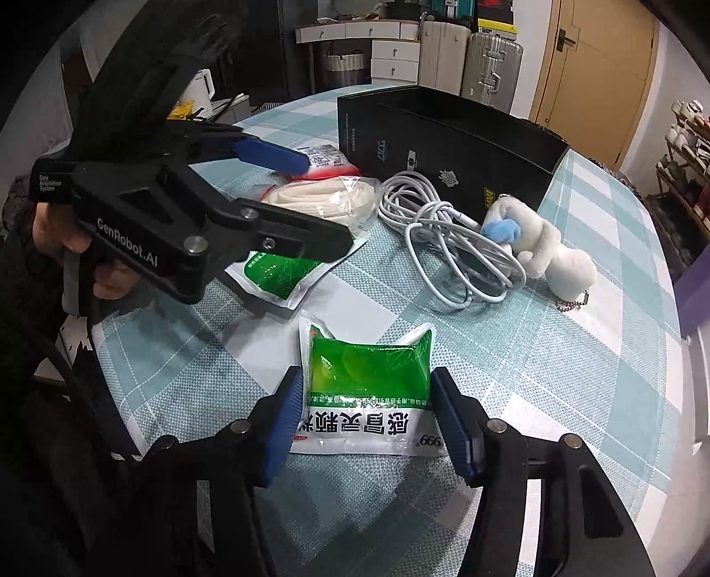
Which is nearer to us in this shot, the surface at column 425, row 401 or the surface at column 569, row 344?
The surface at column 425, row 401 sits closer.
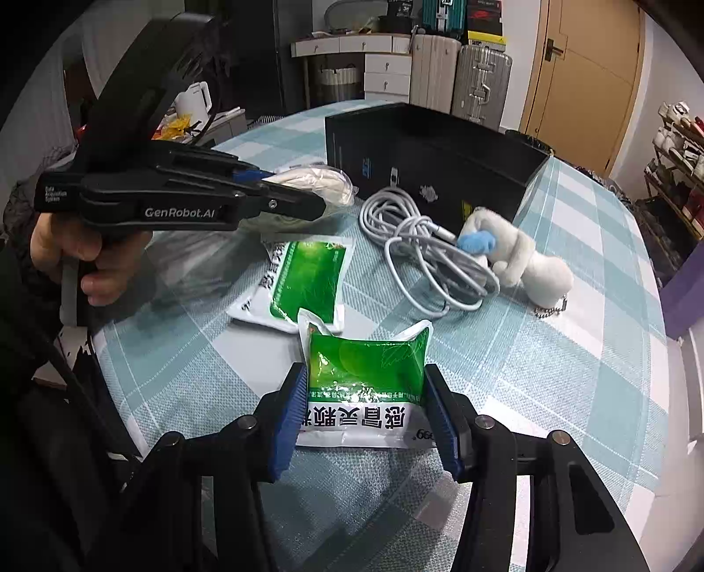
Which is nearer to us in this shot, the surface at column 296, row 480 or the surface at column 476, row 438?
The surface at column 476, row 438 sits closer.
